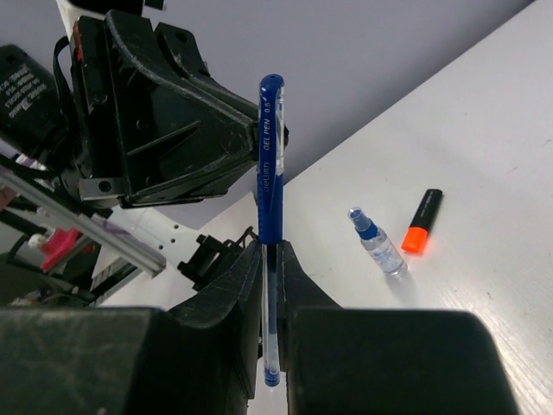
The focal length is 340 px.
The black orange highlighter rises 1.6 cm from the table.
